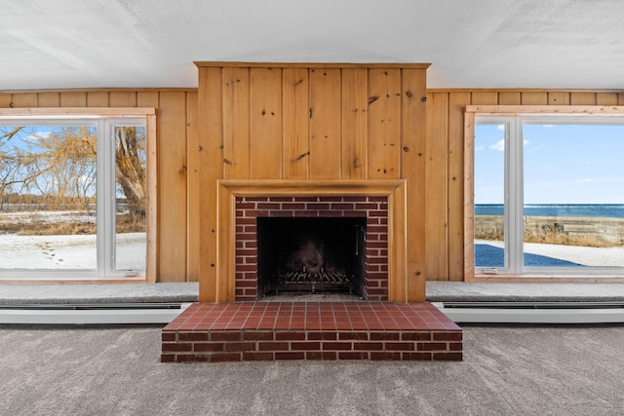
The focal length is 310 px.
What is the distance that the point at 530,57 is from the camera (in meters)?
2.53

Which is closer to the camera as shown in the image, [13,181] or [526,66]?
[526,66]

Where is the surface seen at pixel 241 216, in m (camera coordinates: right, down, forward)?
(-0.60, 0.07, 2.62)

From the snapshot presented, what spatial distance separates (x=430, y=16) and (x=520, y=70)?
1.38 metres

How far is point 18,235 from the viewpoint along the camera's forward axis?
3383mm

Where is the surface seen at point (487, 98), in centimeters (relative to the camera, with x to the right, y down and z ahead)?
(183, -114, 325)

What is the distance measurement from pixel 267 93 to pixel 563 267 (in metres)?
3.47

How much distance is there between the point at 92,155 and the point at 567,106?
500 centimetres

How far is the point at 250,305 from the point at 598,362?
2473mm

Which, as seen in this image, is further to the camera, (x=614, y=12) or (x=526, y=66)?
(x=526, y=66)

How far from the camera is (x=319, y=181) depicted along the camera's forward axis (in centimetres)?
258

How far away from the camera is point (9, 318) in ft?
8.82

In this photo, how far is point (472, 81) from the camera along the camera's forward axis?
3.02 metres

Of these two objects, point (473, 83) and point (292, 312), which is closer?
point (292, 312)

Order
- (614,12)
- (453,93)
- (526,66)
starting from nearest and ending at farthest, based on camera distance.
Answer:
(614,12)
(526,66)
(453,93)

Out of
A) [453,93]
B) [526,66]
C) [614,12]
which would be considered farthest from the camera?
[453,93]

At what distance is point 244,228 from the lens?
2623 millimetres

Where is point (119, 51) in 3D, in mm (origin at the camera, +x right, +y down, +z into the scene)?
(-1503, -1225, 2428)

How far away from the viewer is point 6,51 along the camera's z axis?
237cm

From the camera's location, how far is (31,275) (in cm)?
327

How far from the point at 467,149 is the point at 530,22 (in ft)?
4.42

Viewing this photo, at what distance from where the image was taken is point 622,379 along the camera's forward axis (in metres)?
1.89

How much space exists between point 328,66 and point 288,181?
1019 millimetres
